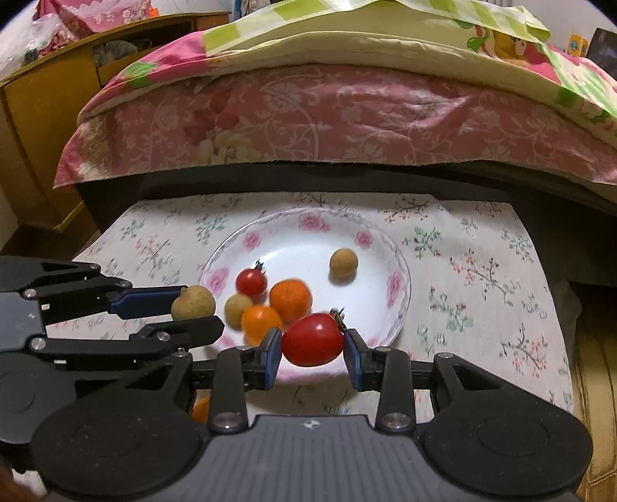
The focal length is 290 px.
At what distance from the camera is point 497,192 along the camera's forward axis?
28.6cm

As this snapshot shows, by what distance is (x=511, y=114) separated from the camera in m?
0.224

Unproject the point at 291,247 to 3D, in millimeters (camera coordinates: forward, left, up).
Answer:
(285, 19, 22)

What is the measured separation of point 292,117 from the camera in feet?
0.934

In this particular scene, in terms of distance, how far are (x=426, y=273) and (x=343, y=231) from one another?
0.091 meters

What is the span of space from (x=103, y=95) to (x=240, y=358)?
44.4 centimetres

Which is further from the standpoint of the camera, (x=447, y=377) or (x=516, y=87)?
(x=516, y=87)

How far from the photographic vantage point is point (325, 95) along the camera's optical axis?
0.266 metres

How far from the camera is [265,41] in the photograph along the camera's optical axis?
0.799ft

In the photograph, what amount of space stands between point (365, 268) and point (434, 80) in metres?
0.219

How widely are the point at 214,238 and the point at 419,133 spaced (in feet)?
0.835

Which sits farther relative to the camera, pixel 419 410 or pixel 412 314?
pixel 412 314

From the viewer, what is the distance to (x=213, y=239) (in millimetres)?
319

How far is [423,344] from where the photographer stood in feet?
0.716

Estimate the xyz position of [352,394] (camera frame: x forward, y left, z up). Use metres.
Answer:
(0.199, -0.031, -0.092)

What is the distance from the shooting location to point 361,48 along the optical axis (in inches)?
9.18

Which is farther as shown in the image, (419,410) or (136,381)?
(419,410)

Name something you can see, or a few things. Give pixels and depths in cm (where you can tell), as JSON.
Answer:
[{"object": "longan", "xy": [193, 302], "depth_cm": 15.6}, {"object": "plate", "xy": [308, 221], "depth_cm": 28.8}, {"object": "pink sheet", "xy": [328, 116], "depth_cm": 27.8}, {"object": "floral tablecloth", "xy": [482, 271], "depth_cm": 25.4}, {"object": "small tomato", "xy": [251, 280], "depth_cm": 24.1}, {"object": "wooden cabinet", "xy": [42, 116]}]
